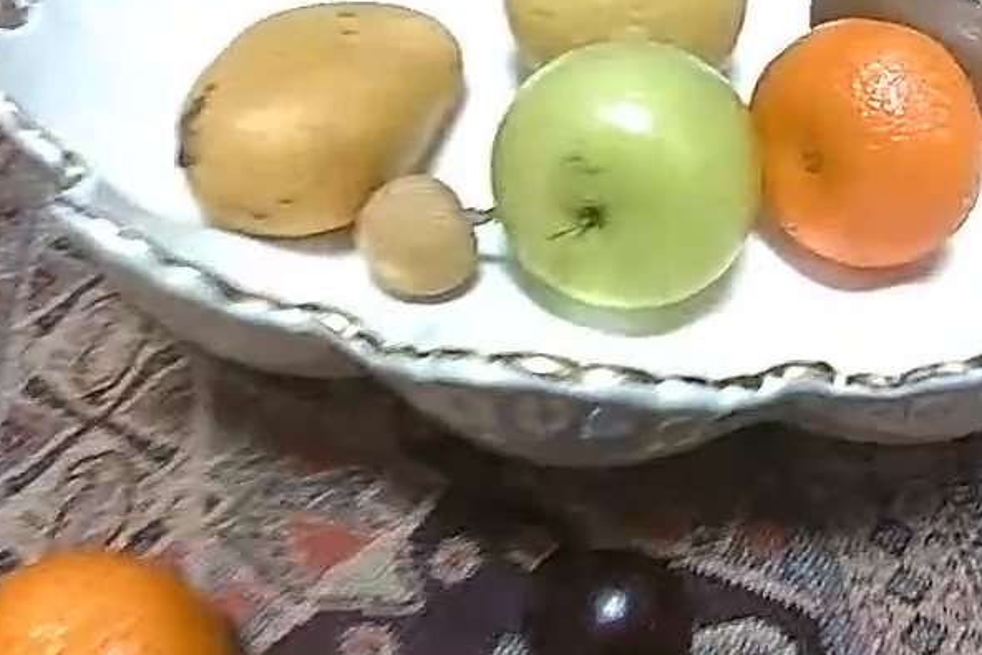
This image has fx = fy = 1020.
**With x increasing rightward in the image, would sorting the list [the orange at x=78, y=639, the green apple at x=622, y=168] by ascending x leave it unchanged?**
yes

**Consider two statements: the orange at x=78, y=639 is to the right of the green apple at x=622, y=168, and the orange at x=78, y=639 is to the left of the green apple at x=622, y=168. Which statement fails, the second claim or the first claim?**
the first claim

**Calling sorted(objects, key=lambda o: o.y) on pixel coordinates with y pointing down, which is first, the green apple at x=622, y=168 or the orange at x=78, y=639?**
the green apple

